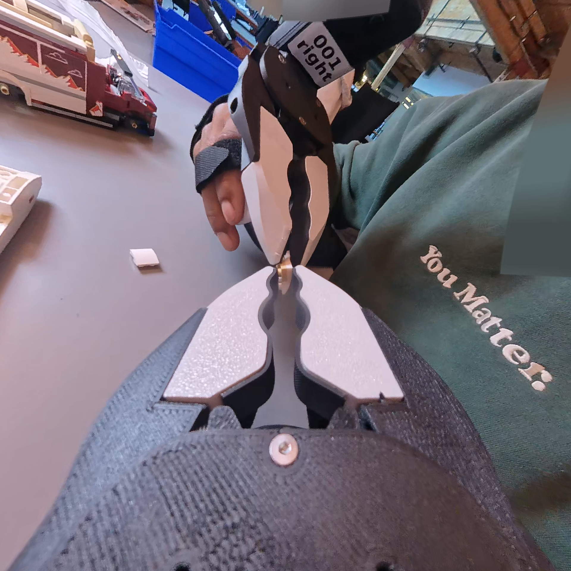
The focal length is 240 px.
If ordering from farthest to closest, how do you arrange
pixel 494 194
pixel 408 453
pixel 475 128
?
pixel 475 128, pixel 494 194, pixel 408 453

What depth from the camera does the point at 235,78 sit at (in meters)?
0.578

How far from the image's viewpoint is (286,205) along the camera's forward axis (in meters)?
0.141

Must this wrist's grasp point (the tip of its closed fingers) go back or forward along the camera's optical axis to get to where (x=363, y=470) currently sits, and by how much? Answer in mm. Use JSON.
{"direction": "back", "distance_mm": 97}

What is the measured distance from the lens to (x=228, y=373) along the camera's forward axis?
70 millimetres

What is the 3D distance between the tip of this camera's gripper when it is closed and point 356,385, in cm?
8.8

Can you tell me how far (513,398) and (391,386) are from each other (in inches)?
5.80

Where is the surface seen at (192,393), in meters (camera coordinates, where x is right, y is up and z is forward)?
(-0.025, -0.029, 0.064)

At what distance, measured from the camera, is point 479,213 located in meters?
0.197

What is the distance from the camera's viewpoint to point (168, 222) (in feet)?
0.776

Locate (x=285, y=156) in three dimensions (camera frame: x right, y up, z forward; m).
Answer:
(0.000, 0.080, 0.149)

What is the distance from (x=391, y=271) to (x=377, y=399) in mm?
199

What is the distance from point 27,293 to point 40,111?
218 mm

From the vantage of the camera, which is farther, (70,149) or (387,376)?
(70,149)

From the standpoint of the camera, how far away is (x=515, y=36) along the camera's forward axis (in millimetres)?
3733

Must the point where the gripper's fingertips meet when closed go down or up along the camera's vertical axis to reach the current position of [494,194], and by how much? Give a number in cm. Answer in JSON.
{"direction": "up", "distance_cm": 6.5}

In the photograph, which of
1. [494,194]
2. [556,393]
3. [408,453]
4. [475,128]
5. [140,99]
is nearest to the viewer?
[408,453]

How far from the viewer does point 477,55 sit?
4.480 meters

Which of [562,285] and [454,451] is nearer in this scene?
[454,451]

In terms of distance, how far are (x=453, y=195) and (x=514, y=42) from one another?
622.6 centimetres

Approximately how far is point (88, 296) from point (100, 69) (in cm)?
23.8

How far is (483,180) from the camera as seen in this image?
0.667 feet

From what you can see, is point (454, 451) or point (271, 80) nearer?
point (454, 451)

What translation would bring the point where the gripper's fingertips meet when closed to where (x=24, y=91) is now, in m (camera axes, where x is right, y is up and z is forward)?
(-0.237, 0.167, 0.073)

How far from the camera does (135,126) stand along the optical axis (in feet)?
0.967

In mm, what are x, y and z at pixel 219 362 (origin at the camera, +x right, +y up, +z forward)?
(-20, -24, 73)

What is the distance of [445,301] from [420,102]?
0.839 feet
